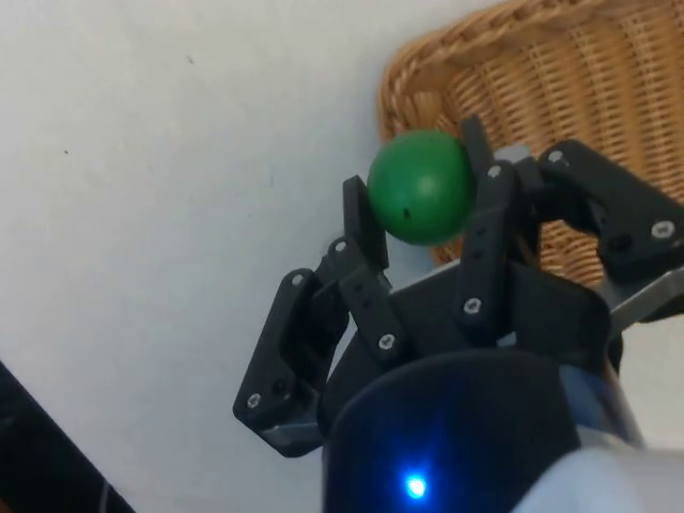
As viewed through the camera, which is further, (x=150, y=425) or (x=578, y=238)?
(x=150, y=425)

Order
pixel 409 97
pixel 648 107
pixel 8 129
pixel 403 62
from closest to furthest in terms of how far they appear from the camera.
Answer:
pixel 403 62 → pixel 409 97 → pixel 648 107 → pixel 8 129

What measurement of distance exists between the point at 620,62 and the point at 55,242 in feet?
1.278

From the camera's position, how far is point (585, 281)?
40.9 centimetres

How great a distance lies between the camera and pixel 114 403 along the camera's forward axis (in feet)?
1.862

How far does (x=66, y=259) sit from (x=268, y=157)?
0.182 meters

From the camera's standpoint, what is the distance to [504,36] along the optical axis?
30.6 centimetres

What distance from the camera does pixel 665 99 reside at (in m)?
0.354

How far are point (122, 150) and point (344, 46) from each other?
0.163 meters

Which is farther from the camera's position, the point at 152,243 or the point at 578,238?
the point at 152,243

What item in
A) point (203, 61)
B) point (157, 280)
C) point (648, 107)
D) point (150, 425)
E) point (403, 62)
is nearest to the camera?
point (403, 62)

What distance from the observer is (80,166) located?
0.438m

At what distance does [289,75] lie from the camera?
38.5 cm

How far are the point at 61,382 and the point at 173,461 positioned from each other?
0.406ft

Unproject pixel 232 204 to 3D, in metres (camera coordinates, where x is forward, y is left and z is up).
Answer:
(0.439, 0.076, 0.043)

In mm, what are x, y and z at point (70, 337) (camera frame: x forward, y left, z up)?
(529, 222, -56)

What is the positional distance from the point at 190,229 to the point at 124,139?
73 millimetres

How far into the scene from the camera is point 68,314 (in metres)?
0.516

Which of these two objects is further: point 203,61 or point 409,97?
point 203,61

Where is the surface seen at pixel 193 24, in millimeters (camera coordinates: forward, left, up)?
(375, 86, 140)

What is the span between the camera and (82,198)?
452mm

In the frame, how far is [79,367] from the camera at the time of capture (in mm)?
547
